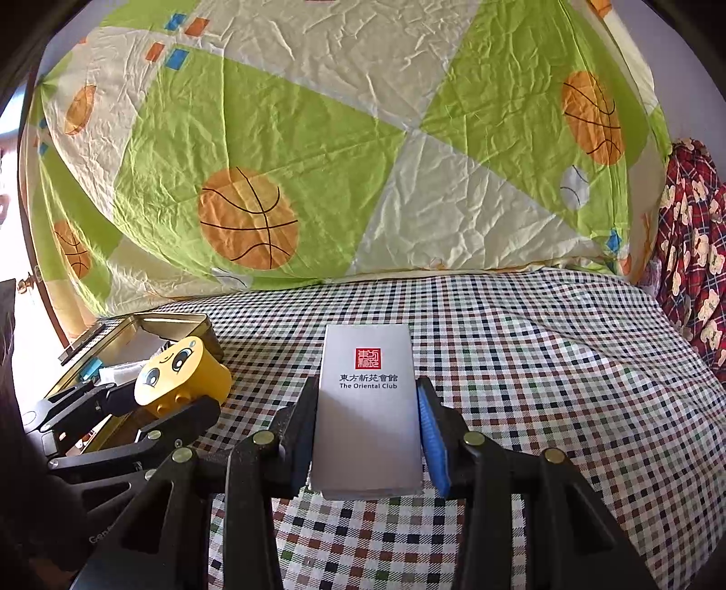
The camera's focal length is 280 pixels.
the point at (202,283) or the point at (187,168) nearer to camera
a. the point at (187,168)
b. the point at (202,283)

a

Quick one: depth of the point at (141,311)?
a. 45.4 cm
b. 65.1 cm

a

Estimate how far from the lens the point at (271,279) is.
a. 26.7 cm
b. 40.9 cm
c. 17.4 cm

b

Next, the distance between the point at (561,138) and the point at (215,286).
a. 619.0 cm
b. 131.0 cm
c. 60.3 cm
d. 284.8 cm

c

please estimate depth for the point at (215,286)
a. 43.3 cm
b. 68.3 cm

a

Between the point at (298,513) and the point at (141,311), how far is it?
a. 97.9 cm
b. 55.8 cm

b

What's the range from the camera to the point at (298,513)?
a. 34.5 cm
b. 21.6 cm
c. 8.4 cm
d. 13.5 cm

d

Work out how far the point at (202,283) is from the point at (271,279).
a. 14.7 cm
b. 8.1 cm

a

